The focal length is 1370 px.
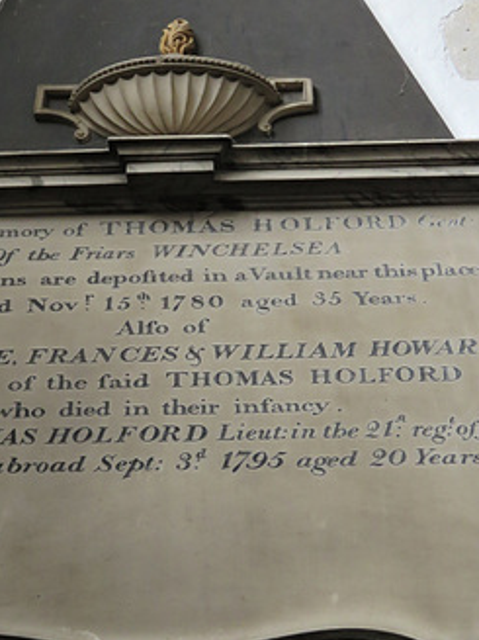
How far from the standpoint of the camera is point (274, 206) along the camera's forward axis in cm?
375

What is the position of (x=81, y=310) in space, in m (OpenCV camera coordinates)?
(-0.41, -0.03, 3.53)

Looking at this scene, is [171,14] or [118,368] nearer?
[118,368]

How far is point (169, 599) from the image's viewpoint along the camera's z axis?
9.98 feet

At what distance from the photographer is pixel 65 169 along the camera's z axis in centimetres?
371

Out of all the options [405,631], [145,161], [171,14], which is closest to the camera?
[405,631]

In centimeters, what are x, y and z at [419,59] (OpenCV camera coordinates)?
(55, -79, 425)

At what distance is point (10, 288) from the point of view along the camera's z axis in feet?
11.7

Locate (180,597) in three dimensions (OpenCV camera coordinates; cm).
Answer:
(-13, 62, 305)

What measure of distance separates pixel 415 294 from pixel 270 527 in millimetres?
780

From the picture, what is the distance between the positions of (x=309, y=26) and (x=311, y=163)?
2.56 ft

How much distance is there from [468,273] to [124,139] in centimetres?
97

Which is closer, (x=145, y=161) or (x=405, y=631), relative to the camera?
(x=405, y=631)

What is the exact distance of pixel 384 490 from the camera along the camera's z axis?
320 centimetres

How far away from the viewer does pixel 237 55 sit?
4211 millimetres

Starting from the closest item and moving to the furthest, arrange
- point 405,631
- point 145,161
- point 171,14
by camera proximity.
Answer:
point 405,631, point 145,161, point 171,14

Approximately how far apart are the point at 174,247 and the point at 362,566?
1.05m

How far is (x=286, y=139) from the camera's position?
3994 millimetres

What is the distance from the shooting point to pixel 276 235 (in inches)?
145

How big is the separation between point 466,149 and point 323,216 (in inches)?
16.7

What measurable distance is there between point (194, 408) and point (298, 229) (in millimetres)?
642

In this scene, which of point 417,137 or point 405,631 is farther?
point 417,137

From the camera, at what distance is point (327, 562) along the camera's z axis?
309cm
